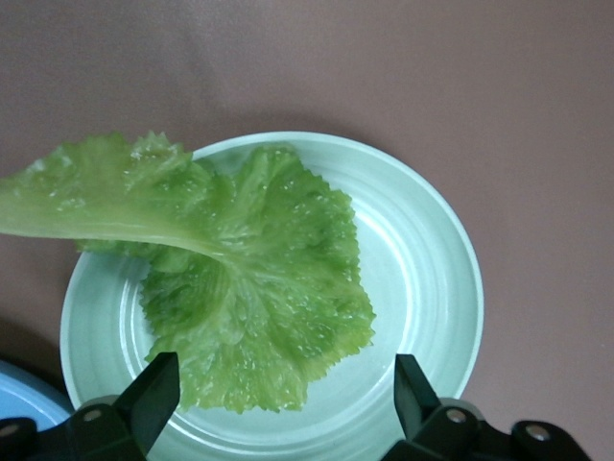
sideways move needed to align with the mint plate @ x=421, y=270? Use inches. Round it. Right 3 inches
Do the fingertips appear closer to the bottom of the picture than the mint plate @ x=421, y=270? Yes
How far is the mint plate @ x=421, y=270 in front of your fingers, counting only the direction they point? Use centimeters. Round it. About 4 centimeters
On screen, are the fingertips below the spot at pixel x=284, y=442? No
